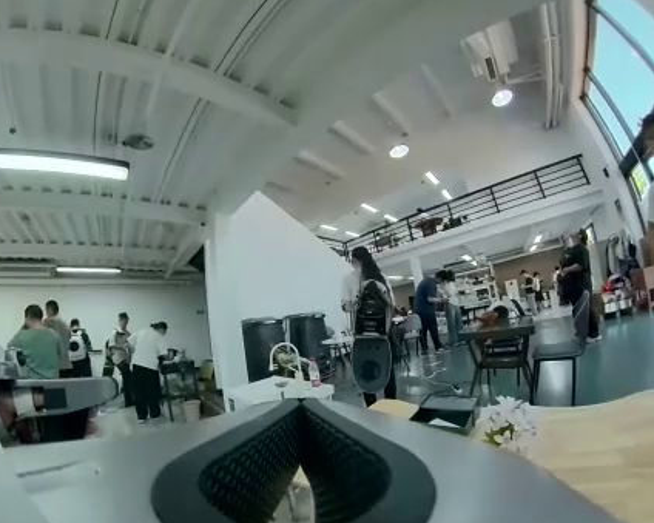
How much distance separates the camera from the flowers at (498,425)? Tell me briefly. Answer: Its depth is about 0.49 m.
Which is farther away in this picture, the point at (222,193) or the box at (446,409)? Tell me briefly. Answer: the point at (222,193)
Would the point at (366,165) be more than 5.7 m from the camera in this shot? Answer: yep
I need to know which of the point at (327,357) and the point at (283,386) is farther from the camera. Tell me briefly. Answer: That would be the point at (327,357).
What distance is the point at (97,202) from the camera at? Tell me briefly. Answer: Roughly 1.94 m.
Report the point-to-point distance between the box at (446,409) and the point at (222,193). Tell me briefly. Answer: roughly 2.70 m
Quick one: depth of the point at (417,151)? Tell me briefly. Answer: Its depth is about 6.60 m.
